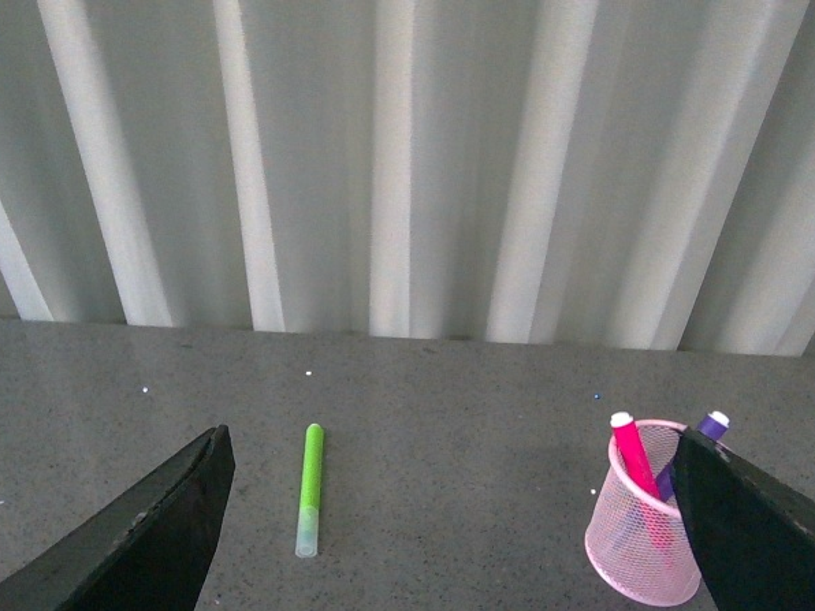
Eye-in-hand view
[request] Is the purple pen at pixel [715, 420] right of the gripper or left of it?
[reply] Right
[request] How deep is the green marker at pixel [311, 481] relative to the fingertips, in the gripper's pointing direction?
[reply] ~25.4 cm
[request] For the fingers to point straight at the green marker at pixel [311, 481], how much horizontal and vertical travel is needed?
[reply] 8.0 cm left; 26.1 cm down
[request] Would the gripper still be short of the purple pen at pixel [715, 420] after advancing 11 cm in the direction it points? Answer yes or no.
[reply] Yes
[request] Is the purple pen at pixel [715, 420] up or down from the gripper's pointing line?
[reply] Down
